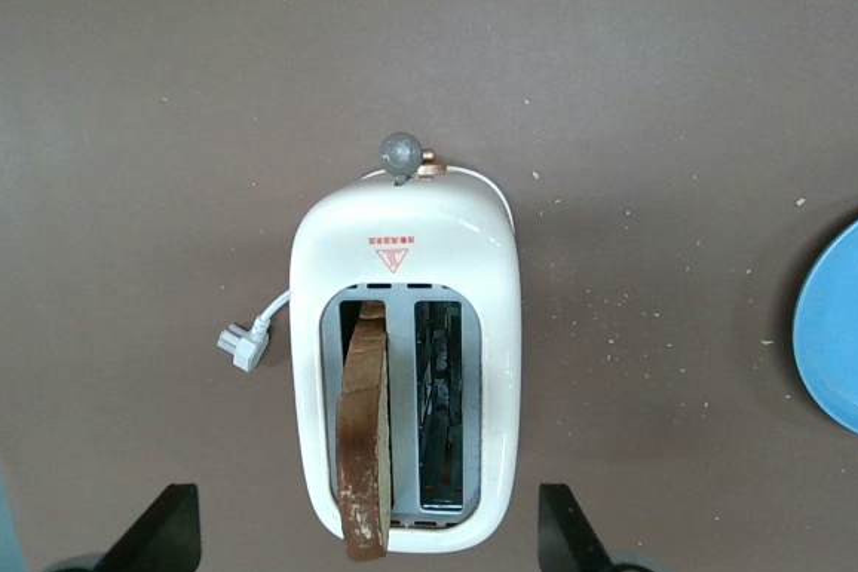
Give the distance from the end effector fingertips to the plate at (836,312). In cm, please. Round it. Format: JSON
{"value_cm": 43}
